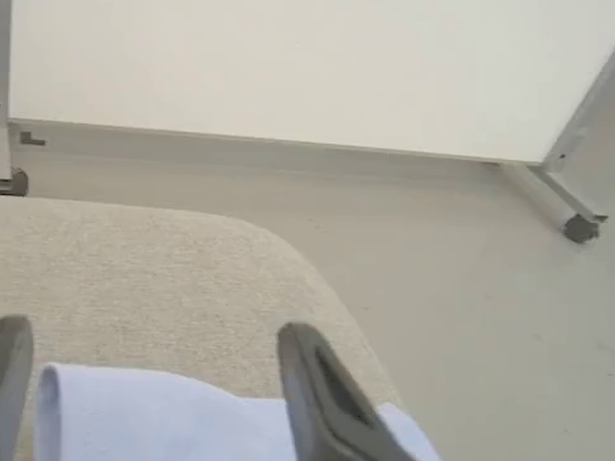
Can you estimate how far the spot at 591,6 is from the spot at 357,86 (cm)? approximately 43.4 cm
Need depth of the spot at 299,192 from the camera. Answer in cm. approximately 124.0 cm
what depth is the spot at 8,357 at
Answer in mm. approximately 86 mm
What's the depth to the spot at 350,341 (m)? approximately 0.411 m
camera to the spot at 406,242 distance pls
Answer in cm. approximately 120.6 cm
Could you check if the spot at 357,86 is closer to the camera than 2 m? yes
